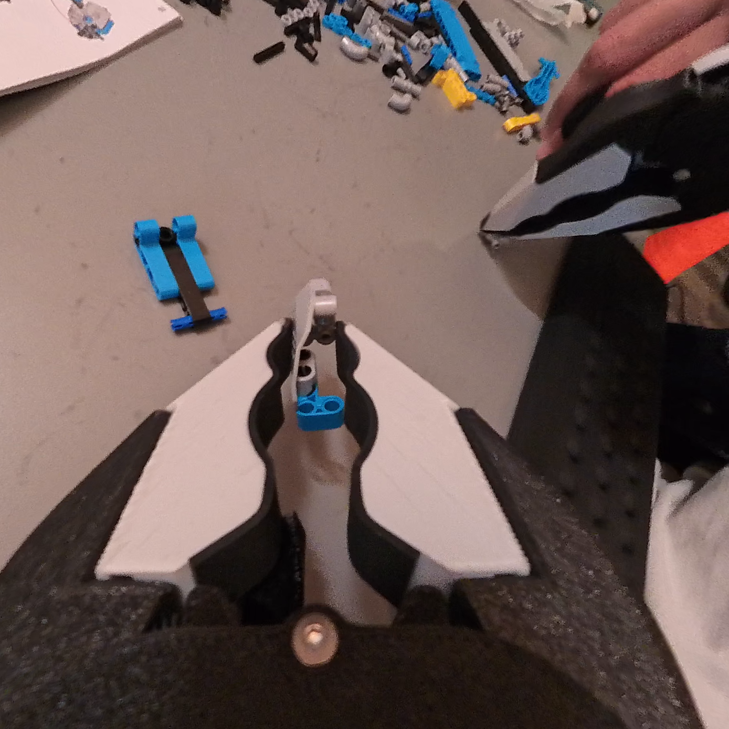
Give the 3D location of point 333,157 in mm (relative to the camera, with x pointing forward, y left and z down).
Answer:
(258, 21, -128)

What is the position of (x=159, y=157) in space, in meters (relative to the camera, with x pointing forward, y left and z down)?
(0.194, 0.100, -0.100)

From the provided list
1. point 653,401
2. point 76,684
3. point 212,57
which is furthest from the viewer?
point 653,401

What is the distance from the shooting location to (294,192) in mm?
231

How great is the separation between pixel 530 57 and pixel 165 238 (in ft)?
1.580

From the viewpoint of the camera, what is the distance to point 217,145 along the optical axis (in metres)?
0.215

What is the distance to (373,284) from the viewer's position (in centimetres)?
23.8

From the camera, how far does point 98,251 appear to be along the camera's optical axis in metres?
0.163

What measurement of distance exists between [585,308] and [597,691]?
28.9 cm

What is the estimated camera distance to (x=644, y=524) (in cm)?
24.9

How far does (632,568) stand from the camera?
230mm

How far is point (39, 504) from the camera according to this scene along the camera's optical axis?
12.6 centimetres

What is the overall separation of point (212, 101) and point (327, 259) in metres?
0.108

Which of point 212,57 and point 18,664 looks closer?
point 18,664

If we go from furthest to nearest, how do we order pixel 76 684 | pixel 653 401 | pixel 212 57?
pixel 653 401
pixel 212 57
pixel 76 684

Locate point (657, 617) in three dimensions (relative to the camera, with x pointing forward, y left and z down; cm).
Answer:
(26.3, -16.5, 14.5)

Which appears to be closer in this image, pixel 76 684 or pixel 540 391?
pixel 76 684

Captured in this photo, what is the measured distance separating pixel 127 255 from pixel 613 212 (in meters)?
0.251

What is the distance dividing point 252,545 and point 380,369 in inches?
2.16

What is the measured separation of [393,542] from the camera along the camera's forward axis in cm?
6.9

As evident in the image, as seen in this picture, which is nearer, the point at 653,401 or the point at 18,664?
the point at 18,664

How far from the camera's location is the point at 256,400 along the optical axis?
0.095 metres

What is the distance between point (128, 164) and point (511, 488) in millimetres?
207
